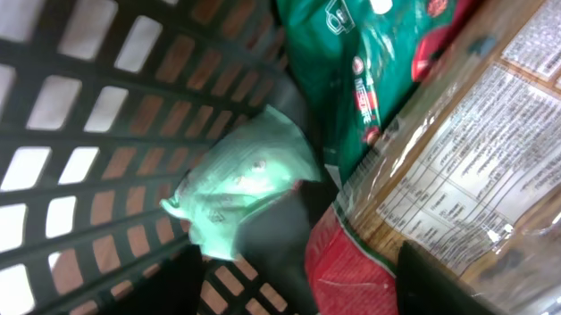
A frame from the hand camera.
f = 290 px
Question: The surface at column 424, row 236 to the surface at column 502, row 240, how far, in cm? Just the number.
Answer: 3.1

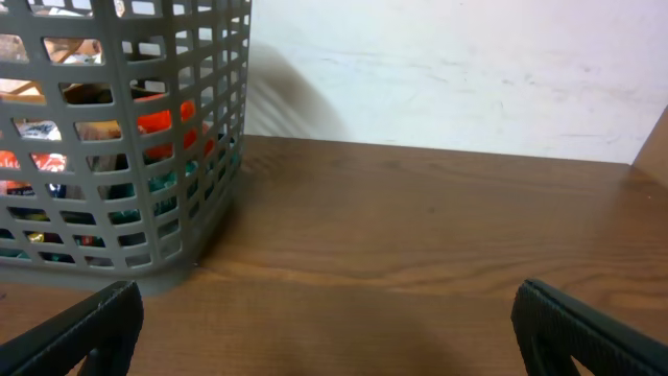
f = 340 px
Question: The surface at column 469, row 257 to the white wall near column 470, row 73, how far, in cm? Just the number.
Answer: 33.0

